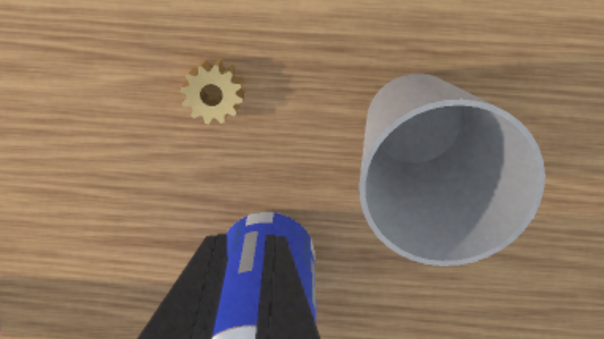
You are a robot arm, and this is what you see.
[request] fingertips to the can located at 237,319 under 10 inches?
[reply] yep
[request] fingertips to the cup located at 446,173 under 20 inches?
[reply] yep
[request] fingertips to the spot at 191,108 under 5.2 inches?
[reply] nope
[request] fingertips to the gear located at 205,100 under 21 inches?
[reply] yep
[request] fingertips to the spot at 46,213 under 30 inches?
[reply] yep
